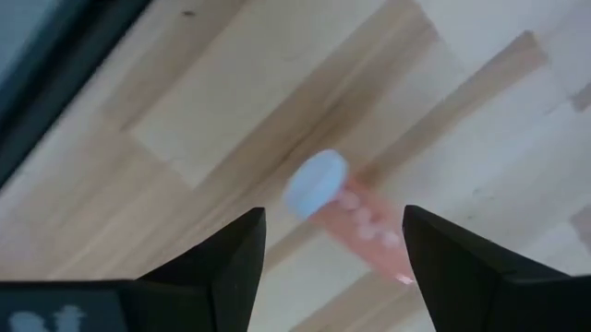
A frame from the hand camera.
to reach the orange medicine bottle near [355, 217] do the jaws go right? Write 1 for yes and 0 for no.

1

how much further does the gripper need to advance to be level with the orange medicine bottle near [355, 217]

Around 0.9in

